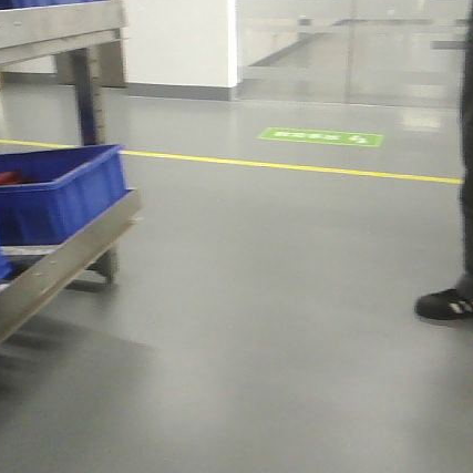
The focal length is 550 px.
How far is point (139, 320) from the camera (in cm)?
168.0
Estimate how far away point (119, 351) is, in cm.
153.7
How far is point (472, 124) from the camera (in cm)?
147.3
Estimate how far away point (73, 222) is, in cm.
138.3
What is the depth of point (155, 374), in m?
1.44
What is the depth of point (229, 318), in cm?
167.9
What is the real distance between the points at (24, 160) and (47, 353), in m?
0.61
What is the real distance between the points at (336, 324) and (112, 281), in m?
0.77
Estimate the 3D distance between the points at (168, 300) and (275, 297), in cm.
34.4
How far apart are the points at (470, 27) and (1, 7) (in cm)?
114.1
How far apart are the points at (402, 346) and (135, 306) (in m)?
0.83
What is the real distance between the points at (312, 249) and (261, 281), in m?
0.27
